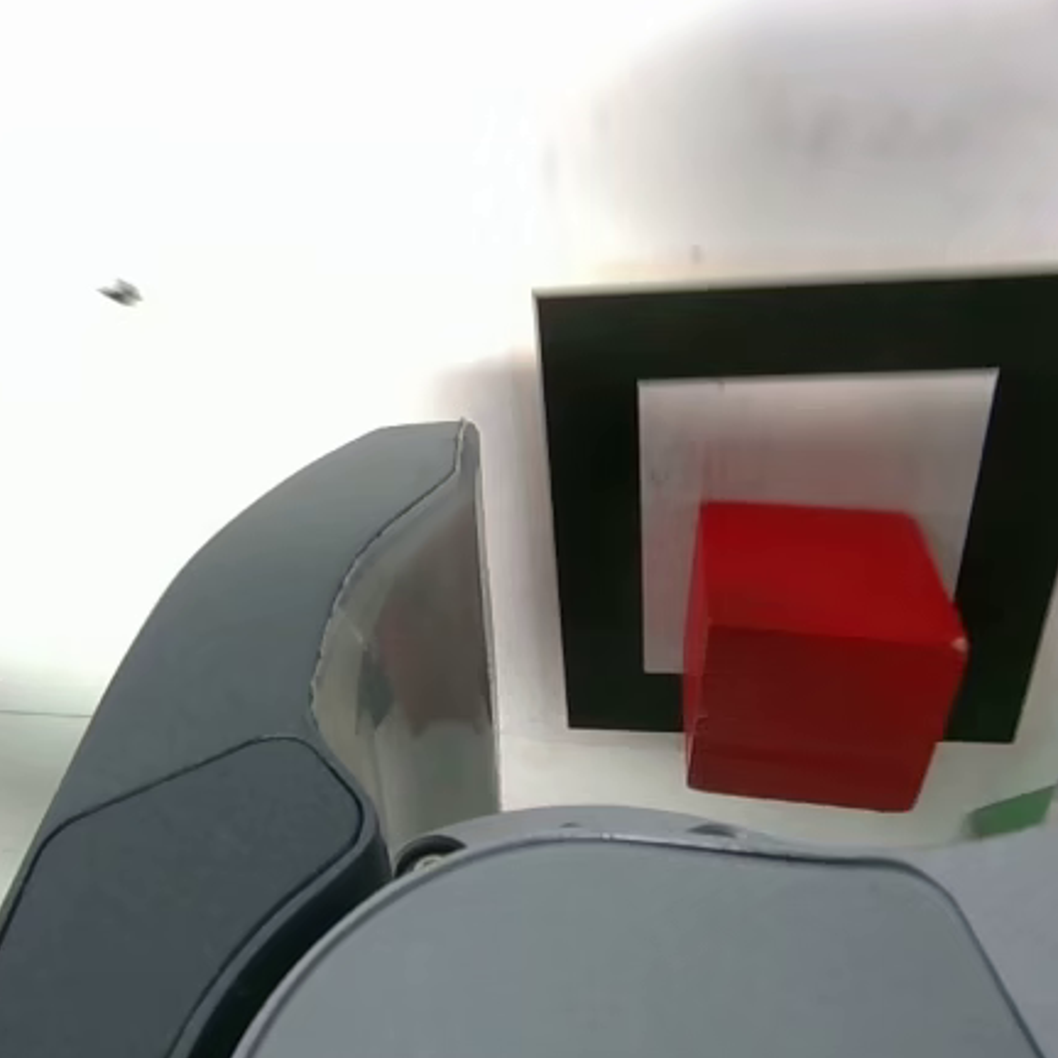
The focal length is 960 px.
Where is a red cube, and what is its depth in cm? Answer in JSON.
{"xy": [819, 647], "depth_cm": 15.5}
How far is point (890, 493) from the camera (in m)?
0.181
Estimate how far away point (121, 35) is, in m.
0.159
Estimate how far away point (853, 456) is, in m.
0.178
